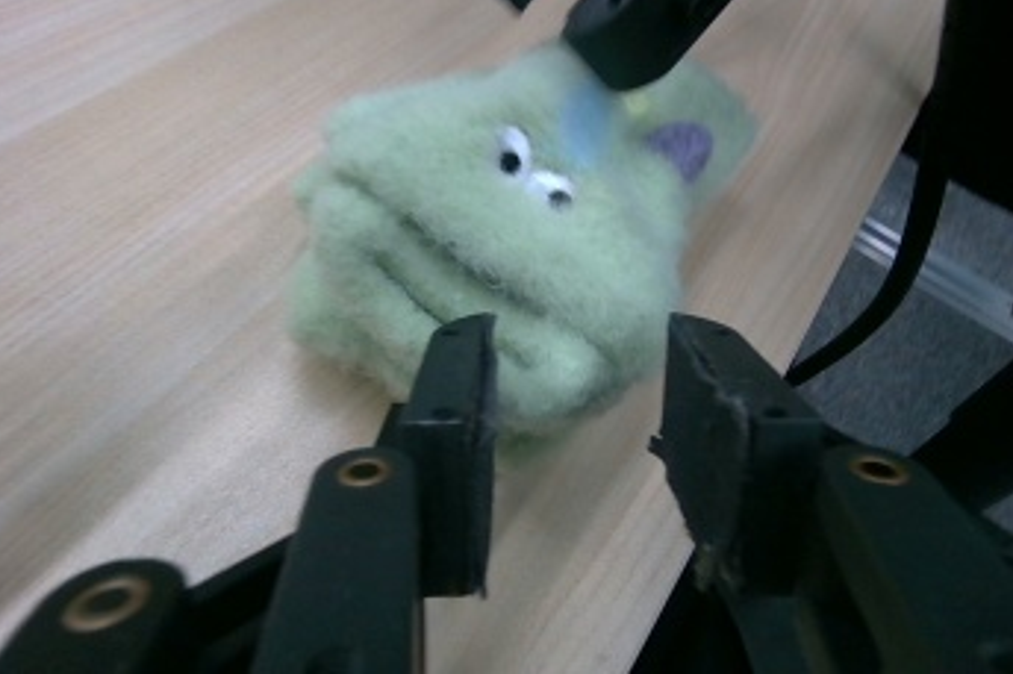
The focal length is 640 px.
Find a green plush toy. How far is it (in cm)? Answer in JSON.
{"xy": [505, 186], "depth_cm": 11.3}
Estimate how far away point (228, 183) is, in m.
0.163
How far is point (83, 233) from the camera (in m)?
0.149
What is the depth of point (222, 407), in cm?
13.5
